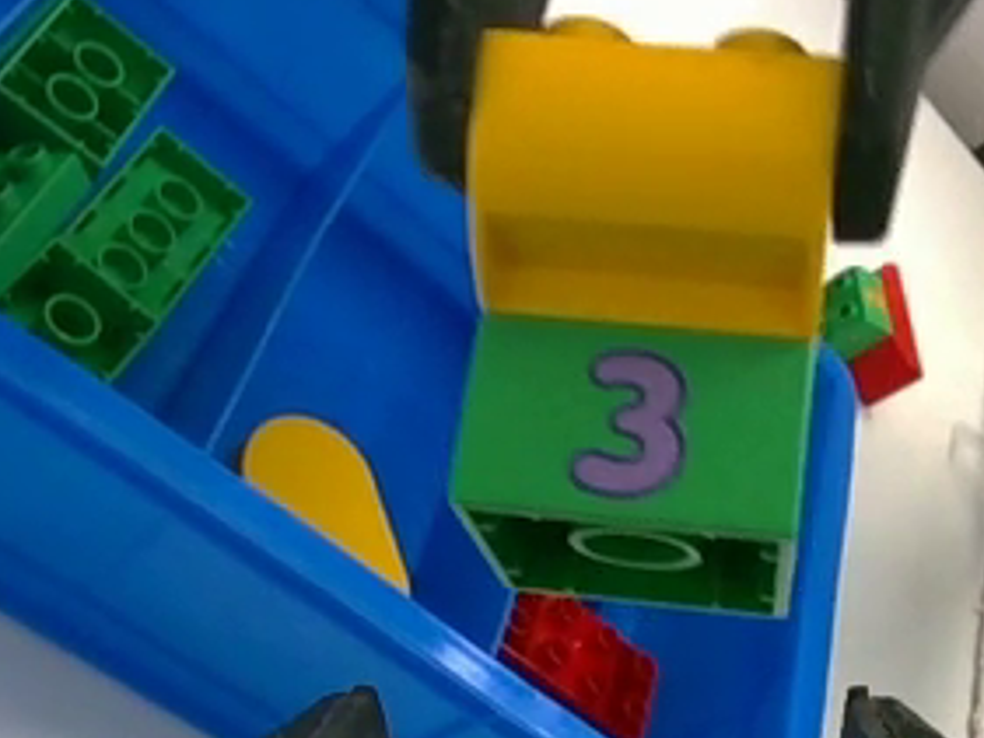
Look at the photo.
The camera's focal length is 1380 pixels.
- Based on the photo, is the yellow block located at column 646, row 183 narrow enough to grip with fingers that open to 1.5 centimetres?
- no
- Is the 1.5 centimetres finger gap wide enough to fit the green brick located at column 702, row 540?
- no
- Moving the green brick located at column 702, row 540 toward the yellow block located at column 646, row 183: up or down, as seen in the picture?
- up
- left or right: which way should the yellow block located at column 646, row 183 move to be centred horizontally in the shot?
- left
